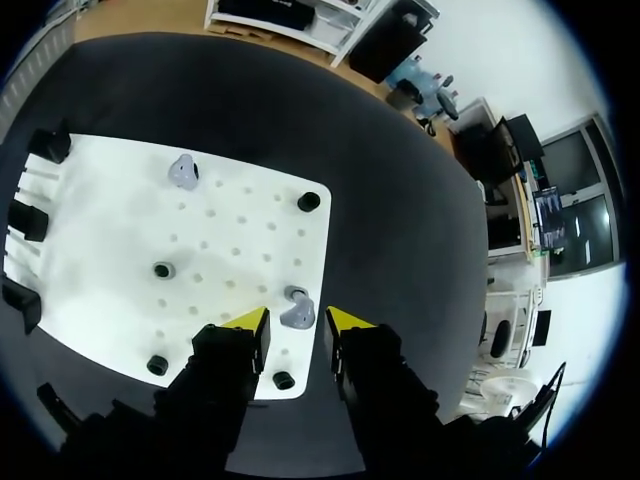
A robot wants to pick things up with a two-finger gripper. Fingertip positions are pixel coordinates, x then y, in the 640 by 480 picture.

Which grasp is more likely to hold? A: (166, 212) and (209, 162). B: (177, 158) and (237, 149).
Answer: A

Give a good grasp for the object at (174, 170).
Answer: [[157, 197], [214, 175]]

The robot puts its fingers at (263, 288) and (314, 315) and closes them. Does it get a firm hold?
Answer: Yes

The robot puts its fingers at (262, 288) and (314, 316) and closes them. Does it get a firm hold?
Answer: Yes

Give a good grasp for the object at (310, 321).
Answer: [[240, 288], [327, 322]]

